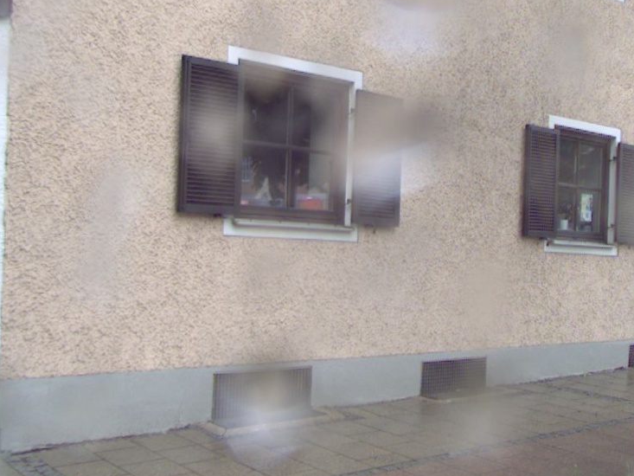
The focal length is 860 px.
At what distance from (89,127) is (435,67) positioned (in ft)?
11.7

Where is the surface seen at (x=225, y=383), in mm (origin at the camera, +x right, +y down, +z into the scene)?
(-750, 1142, 6941)

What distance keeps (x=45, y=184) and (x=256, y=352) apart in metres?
2.14

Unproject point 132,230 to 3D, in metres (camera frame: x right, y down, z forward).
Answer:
(-1.34, -0.05, 6.22)

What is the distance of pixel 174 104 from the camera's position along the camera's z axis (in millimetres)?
6417

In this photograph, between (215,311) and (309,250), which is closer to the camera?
(215,311)

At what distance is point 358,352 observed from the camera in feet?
24.8

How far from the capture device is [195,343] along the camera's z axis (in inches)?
257

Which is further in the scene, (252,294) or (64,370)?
(252,294)

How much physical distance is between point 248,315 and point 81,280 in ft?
4.70

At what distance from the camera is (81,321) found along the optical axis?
235 inches

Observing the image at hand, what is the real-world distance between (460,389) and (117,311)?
3.63 m

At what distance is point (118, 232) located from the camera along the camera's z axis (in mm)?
6160

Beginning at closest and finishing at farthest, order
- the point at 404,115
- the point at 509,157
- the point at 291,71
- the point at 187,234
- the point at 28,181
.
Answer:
the point at 28,181, the point at 187,234, the point at 291,71, the point at 404,115, the point at 509,157

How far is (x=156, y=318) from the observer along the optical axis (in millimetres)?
6368

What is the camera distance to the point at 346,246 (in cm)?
749

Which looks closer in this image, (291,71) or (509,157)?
(291,71)

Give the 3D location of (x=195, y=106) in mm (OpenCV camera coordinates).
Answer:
(-916, -951, 6438)

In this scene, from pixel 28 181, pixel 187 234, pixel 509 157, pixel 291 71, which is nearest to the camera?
pixel 28 181

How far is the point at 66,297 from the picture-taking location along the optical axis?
19.3ft

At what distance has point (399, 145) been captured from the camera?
7.80 metres

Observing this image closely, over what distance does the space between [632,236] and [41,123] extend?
732 cm

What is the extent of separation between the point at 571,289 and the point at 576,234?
623 millimetres
